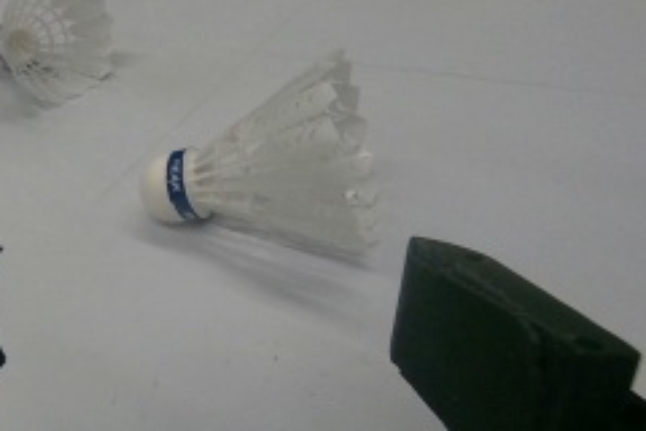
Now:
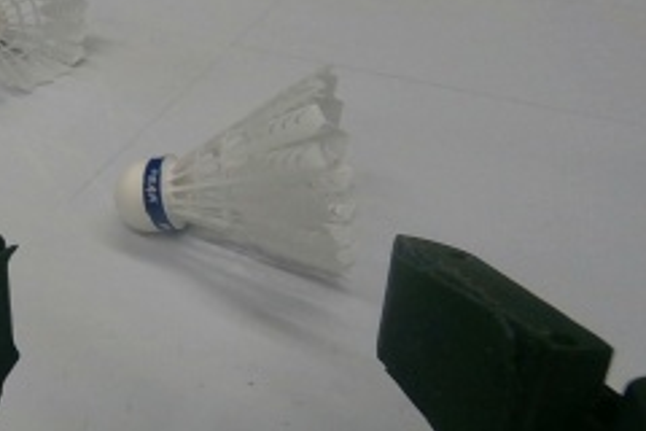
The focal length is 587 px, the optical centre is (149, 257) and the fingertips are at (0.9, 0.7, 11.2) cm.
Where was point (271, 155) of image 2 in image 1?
[286, 134]
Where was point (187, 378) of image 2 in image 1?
[211, 356]
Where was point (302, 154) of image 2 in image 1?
[317, 129]
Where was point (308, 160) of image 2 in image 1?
[322, 133]
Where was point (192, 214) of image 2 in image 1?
[214, 201]
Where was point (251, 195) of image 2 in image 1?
[269, 174]
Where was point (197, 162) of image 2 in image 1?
[217, 150]
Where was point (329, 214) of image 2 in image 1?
[351, 198]
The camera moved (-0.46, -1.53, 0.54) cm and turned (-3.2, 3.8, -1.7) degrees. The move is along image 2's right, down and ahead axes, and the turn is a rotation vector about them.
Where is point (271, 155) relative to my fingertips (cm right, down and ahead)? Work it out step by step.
Match in image 1: (286, 134)
Lens distortion: small
Corrected for the turn = (286, 134) rotated by (3.2, -3.8, 1.7) degrees = (251, 105)
Parallax in y = 105 − 155 = -50 px
Pixels from centre = 105 − 257 = -152 px
Depth = (focal length × move down − pixels from centre × move ahead) ÷ parallax = (587 × (-1.53) − (-152) × 0.54) ÷ (-50) = (-898.11 − (-82.08)) ÷ (-50) = -816.03 ÷ (-50) = 16.3 cm
Right of the camera = (x − centre x) × depth ÷ focal length = (271 − 149) × 16.3 ÷ 587 = 3.4 cm
Down from the camera = (y − centre y) × depth ÷ focal length = (155 − 257) × 16.3 ÷ 587 = -2.8 cm
From the fingertips = (right, down, depth) − fingertips = (3.4, -2.8, 16.3) − (0.9, 0.7, 11.2) = (2.5, -3.5, 5.1) cm
Between the fingers? no
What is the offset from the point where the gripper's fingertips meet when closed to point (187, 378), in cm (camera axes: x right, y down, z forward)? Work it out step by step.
Match in image 1: (211, 356)
Lens distortion: small
Corrected for the turn = (211, 356) rotated by (3.2, -3.8, 1.7) degrees = (169, 323)
Parallax in y = 323 − 378 = -55 px
Pixels from centre = 323 − 257 = 66 px
Depth = (focal length × move down − pixels from centre × move ahead) ÷ parallax = (587 × (-1.53) − 66 × 0.54) ÷ (-55) = (-898.11 − 35.64) ÷ (-55) = -933.75 ÷ (-55) = 17.0 cm
Right of the camera = (x − centre x) × depth ÷ focal length = (187 − 149) × 17.0 ÷ 587 = 1.1 cm
Down from the camera = (y − centre y) × depth ÷ focal length = (378 − 257) × 17.0 ÷ 587 = 3.5 cm
From the fingertips = (right, down, depth) − fingertips = (1.1, 3.5, 17.0) − (0.9, 0.7, 11.2) = (0.2, 2.8, 5.8) cm
Between the fingers? no
